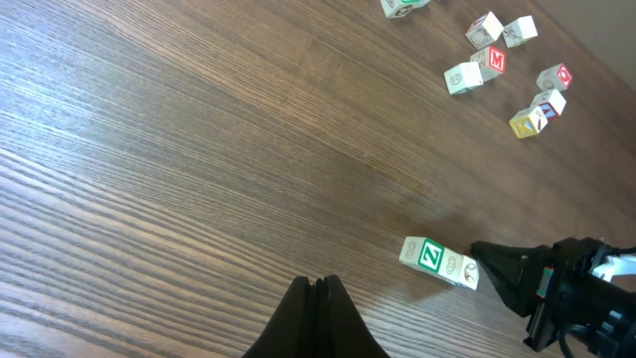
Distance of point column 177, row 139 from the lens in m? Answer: 0.277 m
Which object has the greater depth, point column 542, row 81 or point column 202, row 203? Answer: point column 542, row 81
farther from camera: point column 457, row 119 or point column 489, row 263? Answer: point column 457, row 119
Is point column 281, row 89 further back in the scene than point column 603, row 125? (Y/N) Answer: N
